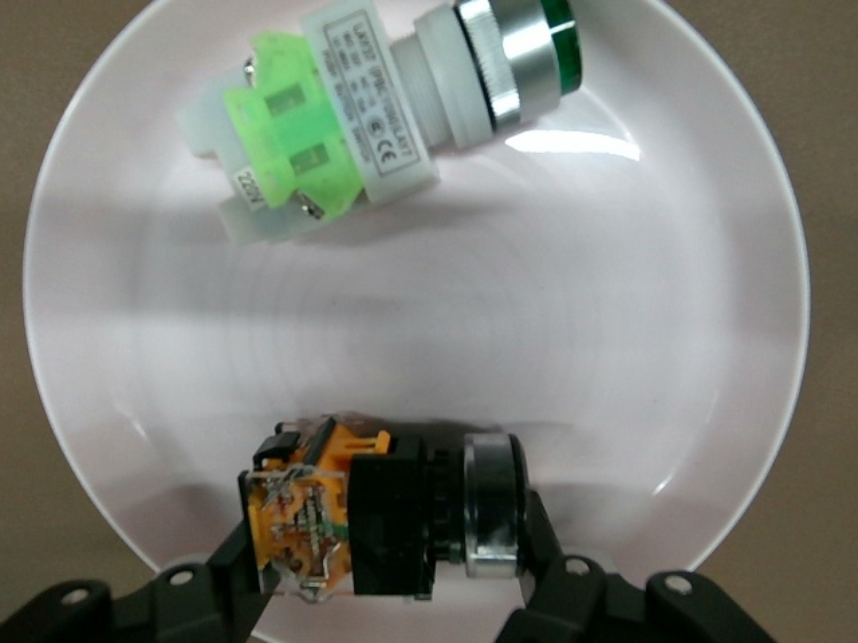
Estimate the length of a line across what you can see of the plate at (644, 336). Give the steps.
Real size ~ 17.9 cm
Edges: (23, 292), (809, 292)
Size in pixels = 809 - 23 = 786 px
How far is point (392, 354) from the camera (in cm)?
14.1
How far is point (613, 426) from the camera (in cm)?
14.0
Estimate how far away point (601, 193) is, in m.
0.125
